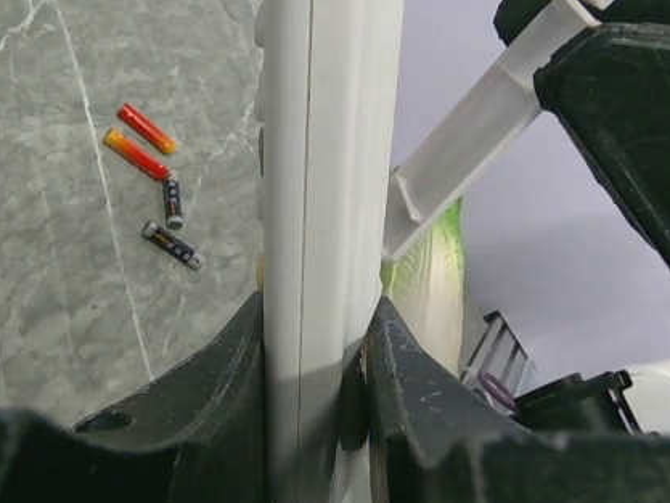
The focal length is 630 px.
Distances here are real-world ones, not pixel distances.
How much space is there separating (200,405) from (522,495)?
0.059 m

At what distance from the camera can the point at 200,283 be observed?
396 millimetres

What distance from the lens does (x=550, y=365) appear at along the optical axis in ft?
2.547

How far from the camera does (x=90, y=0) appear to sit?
0.449 m

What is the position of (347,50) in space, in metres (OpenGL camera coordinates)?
(0.002, 0.027, -0.085)

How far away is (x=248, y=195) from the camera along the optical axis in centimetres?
48.5

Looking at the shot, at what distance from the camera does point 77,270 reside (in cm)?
32.9

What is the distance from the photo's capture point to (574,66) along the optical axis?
3.79 inches

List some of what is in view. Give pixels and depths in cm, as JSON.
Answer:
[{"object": "cover", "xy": [476, 142], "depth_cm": 11.7}]

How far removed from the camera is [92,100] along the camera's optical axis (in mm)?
400

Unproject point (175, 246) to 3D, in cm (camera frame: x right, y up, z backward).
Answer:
(-9.7, 0.3, -38.7)

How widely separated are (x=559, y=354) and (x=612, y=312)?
0.083 m

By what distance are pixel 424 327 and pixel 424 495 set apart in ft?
1.400

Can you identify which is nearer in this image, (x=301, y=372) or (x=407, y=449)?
(x=407, y=449)

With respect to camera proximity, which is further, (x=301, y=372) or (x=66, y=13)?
(x=66, y=13)

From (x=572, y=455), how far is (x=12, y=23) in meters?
0.429

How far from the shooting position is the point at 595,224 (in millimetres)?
710

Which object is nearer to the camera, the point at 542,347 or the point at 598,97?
the point at 598,97
